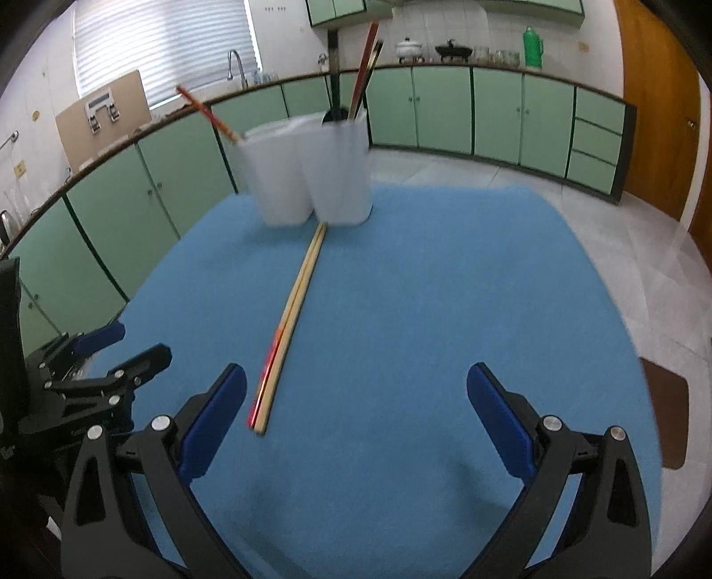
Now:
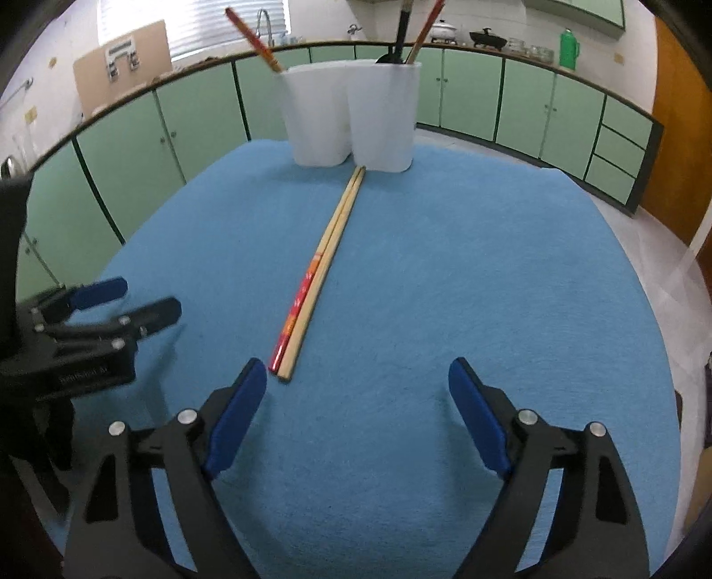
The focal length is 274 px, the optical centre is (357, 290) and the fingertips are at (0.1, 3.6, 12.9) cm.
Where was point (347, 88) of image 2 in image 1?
[299, 152]
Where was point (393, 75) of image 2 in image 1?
[337, 134]
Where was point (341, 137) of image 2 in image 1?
[302, 197]
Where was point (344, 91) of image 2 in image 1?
[296, 155]
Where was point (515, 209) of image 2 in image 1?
[472, 245]
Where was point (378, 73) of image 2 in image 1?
[323, 135]
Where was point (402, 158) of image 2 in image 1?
[360, 209]
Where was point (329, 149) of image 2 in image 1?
[292, 209]
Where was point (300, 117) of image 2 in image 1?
[262, 184]
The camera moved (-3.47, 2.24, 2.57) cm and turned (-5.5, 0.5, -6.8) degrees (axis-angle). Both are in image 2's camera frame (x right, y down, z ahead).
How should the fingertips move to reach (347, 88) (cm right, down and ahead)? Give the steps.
In image 1: (299, 152)
Lens distortion: too large to triangulate
Estimated depth ≈ 21.3 cm
Right of the camera ≈ -1.0 cm
Down from the camera ≈ -19.7 cm
Offset = (right, down, depth) − fingertips = (-1.0, -19.7, 21.3) − (0.1, 3.6, 12.9) = (-1.1, -23.3, 8.4) cm
Between the fingers? no
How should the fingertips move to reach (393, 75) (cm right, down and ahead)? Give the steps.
In image 1: (337, 134)
Lens distortion: too large to triangulate
Estimated depth ≈ 18.8 cm
Right of the camera ≈ 3.2 cm
Down from the camera ≈ -19.4 cm
Offset = (right, down, depth) − fingertips = (3.2, -19.4, 18.8) − (0.1, 3.6, 12.9) = (3.1, -23.0, 5.9) cm
Between the fingers? no
